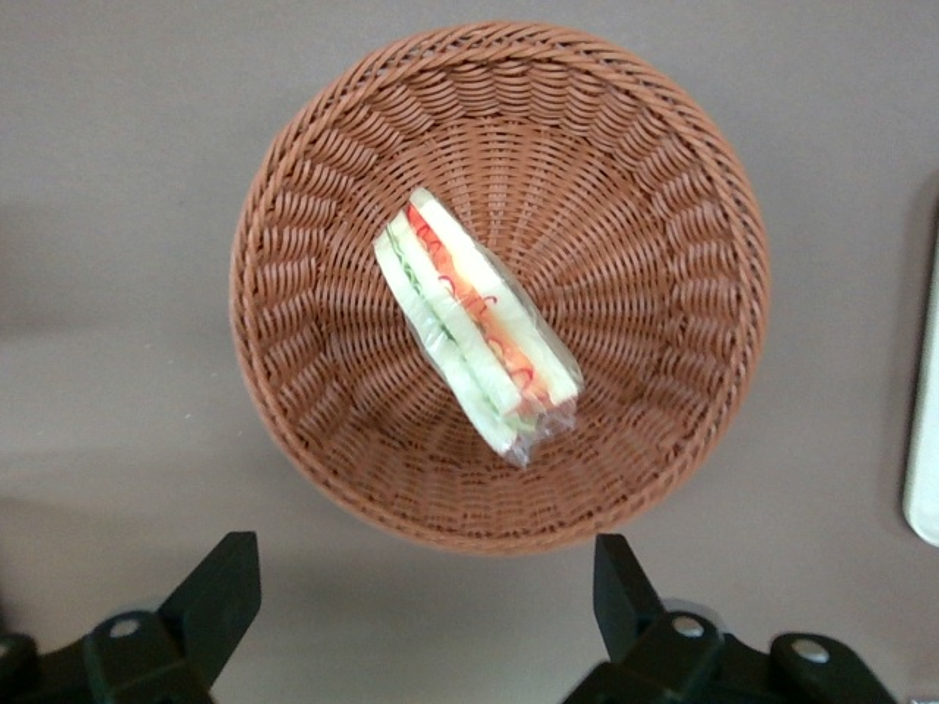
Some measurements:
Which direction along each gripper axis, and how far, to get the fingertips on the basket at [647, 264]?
Right: 11.8 cm / up: 7.9 cm / forward: 19.2 cm
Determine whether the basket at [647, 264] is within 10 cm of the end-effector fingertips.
No
